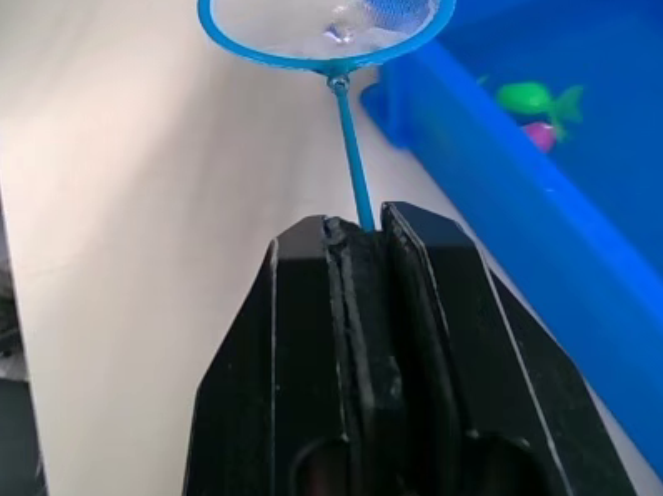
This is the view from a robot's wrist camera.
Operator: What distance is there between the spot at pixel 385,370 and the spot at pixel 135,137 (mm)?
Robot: 304 mm
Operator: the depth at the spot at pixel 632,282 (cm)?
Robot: 19.1 cm
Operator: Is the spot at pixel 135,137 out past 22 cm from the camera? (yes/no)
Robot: yes
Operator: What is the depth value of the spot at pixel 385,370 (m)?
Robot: 0.065 m
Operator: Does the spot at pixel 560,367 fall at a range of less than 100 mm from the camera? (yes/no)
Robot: yes
